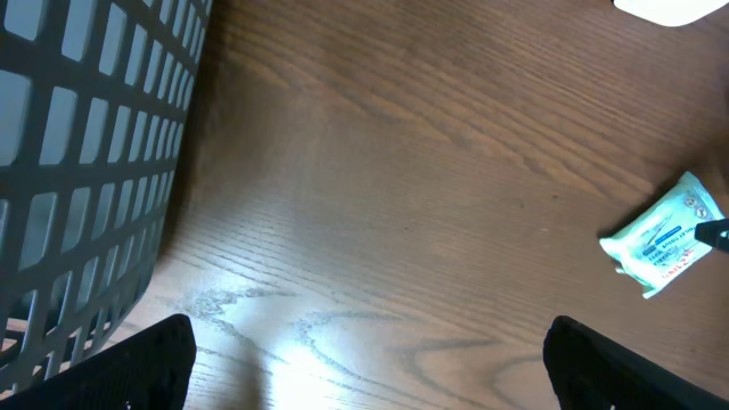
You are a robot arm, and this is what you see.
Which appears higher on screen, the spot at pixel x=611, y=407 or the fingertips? the fingertips
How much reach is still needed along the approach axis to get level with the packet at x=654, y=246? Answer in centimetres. approximately 26.4 centimetres
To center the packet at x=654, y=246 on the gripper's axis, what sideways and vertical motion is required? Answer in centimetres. 30.9 centimetres right / 14.0 centimetres down
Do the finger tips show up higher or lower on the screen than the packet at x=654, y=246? lower
